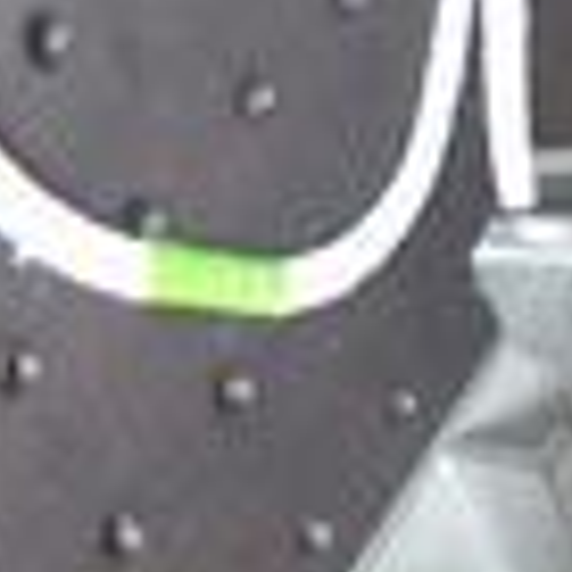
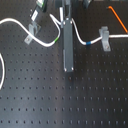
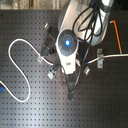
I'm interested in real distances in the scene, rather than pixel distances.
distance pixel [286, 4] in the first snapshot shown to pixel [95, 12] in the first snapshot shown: 3 cm
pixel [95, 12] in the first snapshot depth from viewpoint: 12 cm
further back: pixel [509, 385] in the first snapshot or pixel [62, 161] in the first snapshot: pixel [509, 385] in the first snapshot
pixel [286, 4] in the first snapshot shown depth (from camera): 14 cm
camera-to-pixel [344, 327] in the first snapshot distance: 15 cm
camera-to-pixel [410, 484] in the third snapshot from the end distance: 16 cm
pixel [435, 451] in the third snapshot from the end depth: 16 cm
